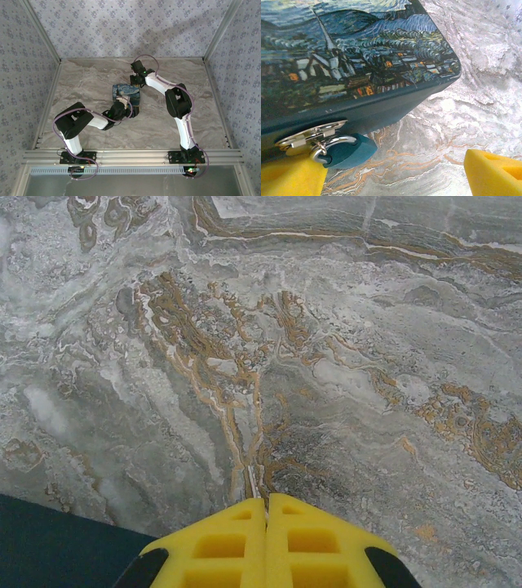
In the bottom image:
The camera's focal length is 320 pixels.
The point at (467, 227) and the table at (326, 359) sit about 0.10 metres from each other.
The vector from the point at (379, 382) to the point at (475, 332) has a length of 0.05 metres.
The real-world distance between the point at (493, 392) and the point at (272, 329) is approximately 0.11 metres.
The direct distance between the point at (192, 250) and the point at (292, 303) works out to 0.06 metres.
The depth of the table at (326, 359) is 0.16 metres.
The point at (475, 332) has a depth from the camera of 0.15 metres.
